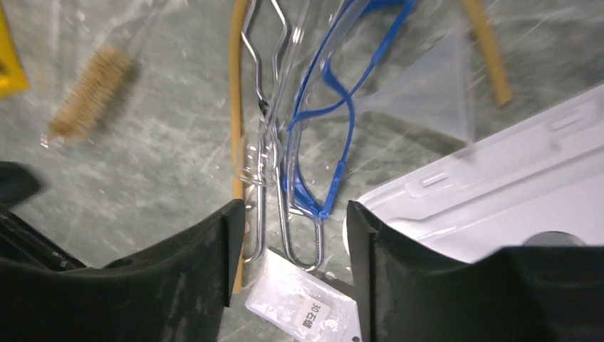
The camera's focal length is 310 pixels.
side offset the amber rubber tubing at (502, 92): right by 5 inches
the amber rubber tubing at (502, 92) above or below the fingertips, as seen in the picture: above
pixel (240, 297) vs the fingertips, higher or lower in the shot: lower
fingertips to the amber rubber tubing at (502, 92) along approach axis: 3 inches
